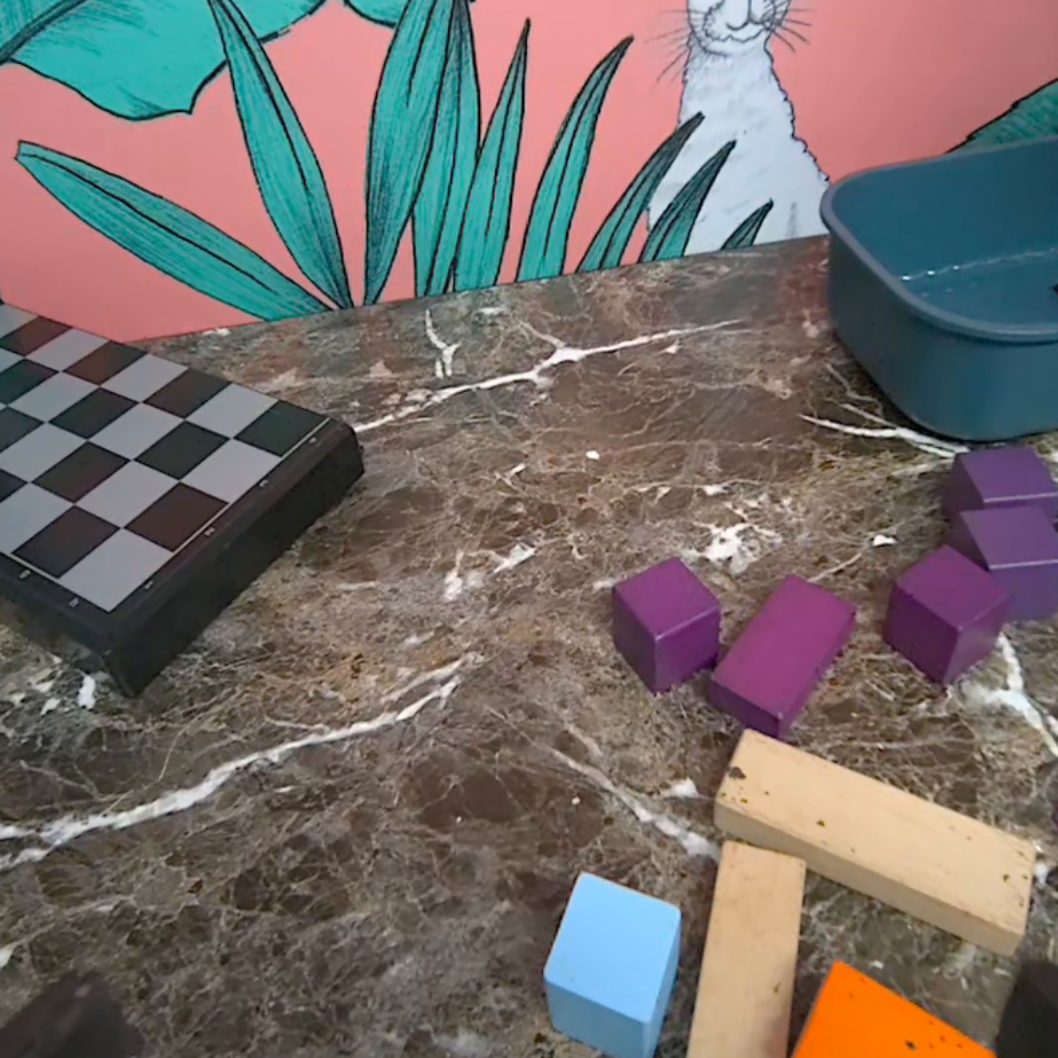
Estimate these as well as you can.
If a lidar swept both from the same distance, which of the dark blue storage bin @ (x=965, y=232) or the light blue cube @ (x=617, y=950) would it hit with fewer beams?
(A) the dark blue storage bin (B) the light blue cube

(B) the light blue cube

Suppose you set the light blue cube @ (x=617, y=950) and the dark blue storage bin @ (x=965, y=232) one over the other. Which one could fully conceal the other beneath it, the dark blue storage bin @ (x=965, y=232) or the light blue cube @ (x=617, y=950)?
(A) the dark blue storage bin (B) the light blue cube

(A) the dark blue storage bin

